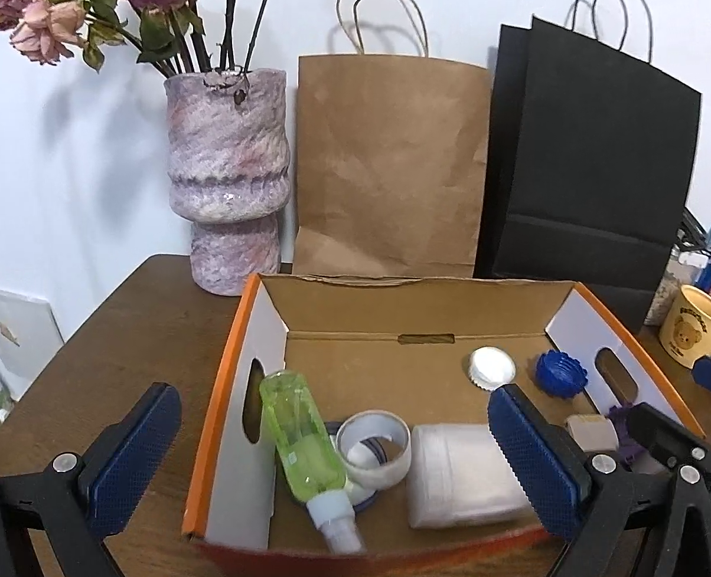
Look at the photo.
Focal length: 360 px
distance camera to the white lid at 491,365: 29.5 cm
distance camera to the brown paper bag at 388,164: 34.6 cm
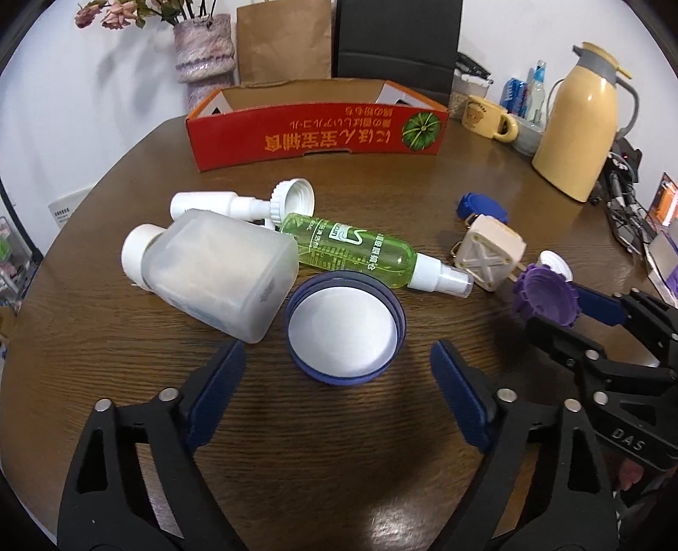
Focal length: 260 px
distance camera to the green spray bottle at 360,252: 15.1 cm
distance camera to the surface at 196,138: 23.1 cm
